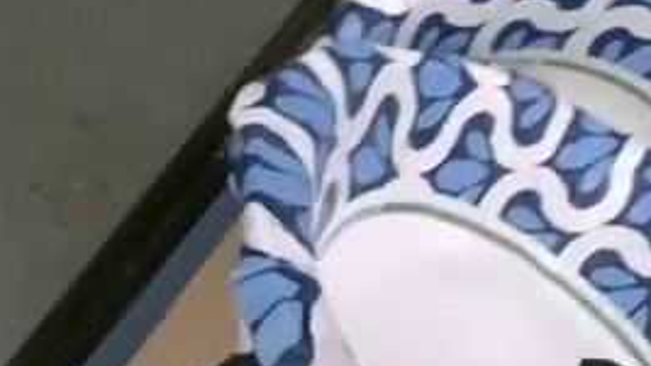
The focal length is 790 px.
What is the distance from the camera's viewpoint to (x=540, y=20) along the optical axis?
221mm

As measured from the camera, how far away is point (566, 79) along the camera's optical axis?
0.768 feet

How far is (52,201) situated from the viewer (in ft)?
3.37

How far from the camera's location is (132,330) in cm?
22.2

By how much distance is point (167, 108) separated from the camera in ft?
3.55

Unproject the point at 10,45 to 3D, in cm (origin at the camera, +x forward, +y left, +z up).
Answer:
(105.7, 41.2, 17.8)

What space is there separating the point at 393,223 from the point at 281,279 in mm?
65

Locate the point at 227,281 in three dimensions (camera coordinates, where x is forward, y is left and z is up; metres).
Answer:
(0.217, 0.027, -0.028)

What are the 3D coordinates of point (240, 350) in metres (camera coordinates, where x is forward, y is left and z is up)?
(0.210, 0.023, -0.046)

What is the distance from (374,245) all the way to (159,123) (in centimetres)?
92.1

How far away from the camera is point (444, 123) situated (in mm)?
211

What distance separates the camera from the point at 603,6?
22.0cm

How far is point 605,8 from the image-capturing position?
0.725ft

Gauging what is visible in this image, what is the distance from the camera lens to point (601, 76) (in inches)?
9.25
